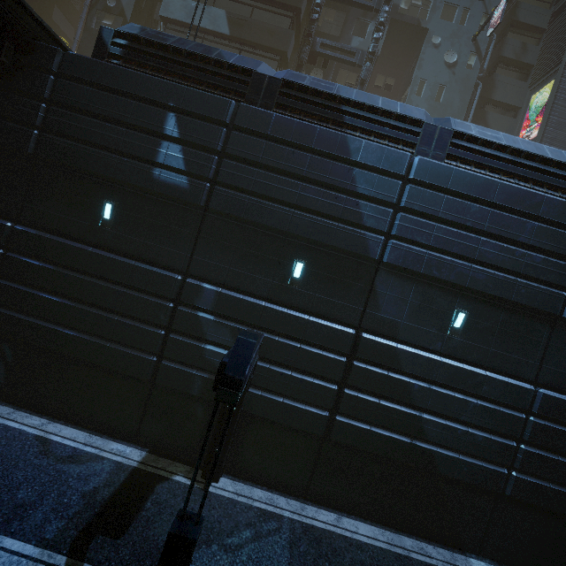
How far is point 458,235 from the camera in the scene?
905 cm

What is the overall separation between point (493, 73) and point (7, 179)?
3233cm

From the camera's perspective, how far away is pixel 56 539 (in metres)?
6.12

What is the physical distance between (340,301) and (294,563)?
7089 mm

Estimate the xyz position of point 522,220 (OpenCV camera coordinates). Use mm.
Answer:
(7608, -1983, 9000)

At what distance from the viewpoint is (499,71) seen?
23.3 meters

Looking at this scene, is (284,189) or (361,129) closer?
(284,189)

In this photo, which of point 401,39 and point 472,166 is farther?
point 401,39

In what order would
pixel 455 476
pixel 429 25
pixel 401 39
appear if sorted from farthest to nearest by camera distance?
pixel 401 39 → pixel 429 25 → pixel 455 476

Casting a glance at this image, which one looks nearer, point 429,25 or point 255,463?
point 255,463

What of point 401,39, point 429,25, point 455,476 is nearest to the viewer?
point 455,476

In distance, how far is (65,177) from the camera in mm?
9531

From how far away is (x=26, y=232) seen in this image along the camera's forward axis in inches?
368

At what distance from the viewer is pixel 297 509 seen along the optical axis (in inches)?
353

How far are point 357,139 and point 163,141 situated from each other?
20.7ft

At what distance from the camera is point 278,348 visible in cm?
921

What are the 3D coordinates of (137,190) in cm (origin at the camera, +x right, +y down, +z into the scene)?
(-488, -310, 948)

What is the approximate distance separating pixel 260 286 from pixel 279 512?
695 centimetres

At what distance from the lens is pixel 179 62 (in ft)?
32.0

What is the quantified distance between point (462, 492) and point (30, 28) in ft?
67.5

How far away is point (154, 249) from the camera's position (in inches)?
373

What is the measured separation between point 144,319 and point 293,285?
502 centimetres

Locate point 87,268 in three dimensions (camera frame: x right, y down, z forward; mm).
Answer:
(-6428, -481, 9328)
